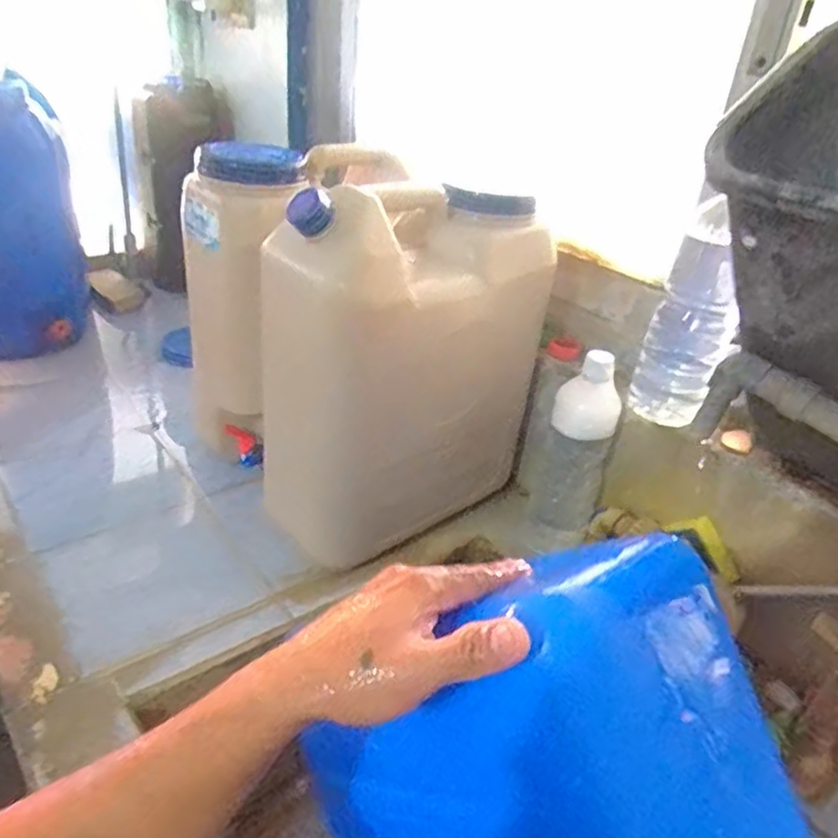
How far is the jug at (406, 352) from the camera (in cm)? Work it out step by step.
Edges: (343, 184), (343, 570)
True span ≈ 45.3 cm
Span in the image = 570 - 184 = 386 px
Focal length ≈ 670 px
Distance from the camera = focal length × true span / span in the image = 670 × 45.3 / 386 = 78.6 cm
